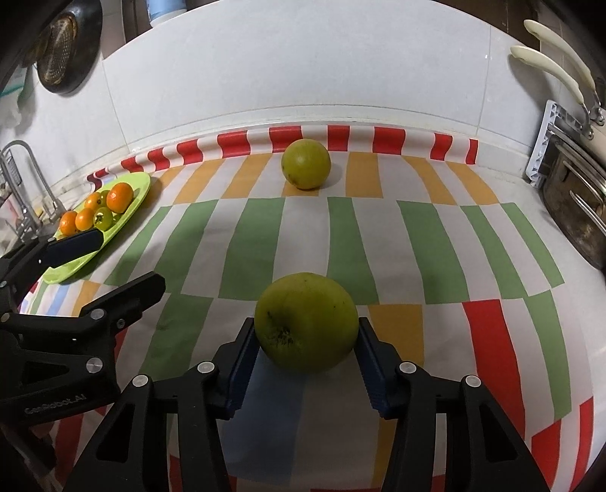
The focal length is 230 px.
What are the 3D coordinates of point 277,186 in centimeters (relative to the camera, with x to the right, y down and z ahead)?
(-3.1, -7.8, 23.7)

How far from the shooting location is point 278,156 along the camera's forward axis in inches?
11.31

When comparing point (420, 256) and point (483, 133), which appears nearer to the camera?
point (420, 256)

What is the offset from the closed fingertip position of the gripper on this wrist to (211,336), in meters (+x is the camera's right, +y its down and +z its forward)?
(-0.061, 0.011, 0.003)

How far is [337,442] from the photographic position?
0.296ft

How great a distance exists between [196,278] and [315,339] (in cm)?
11.6

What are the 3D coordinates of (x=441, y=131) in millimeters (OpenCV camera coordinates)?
(191, -182, 252)

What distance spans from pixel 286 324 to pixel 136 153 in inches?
16.26

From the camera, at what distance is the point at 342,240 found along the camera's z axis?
7.09 inches

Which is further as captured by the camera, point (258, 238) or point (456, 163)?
point (456, 163)

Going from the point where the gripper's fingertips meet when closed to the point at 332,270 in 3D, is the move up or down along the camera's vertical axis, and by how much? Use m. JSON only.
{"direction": "up", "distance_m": 0.030}

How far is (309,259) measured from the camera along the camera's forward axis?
170 millimetres

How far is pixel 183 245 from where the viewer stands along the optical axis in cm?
18.9

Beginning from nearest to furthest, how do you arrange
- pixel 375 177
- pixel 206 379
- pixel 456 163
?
pixel 206 379 < pixel 375 177 < pixel 456 163

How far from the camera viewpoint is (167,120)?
0.269 meters

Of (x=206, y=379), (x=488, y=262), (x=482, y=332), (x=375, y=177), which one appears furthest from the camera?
(x=375, y=177)

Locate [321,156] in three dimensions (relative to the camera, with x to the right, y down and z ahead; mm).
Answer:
(14, -98, 204)

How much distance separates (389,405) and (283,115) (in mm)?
329

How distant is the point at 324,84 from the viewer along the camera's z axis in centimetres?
23.7

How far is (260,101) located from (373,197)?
0.205 metres

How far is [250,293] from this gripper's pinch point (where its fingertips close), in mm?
48

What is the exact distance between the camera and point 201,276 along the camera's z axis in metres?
0.164

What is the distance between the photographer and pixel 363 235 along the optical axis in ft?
0.599

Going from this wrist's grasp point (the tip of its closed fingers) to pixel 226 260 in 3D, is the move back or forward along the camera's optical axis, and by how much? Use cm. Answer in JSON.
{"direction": "forward", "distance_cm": 4.4}

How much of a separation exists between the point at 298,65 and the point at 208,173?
0.187 metres

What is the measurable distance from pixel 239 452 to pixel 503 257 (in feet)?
0.806

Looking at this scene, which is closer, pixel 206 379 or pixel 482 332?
pixel 206 379
